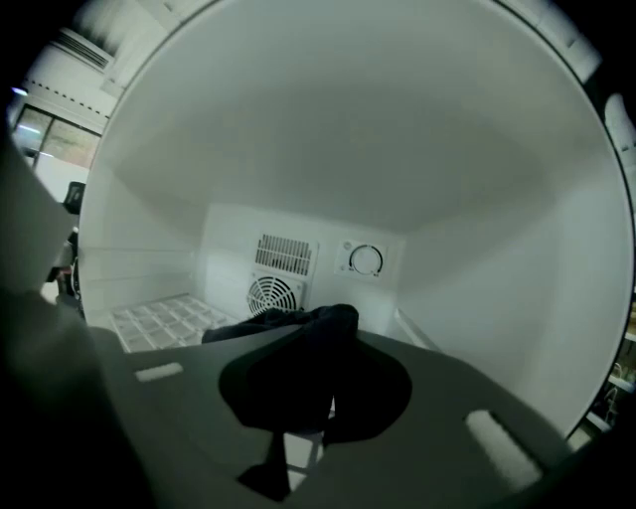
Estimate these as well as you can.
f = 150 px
| point (415, 280) camera range | 14.3 cm |
| distance camera to point (452, 289) | 8.5 cm |
| far object point (351, 245) vs point (200, 230) | Point (200, 230) |
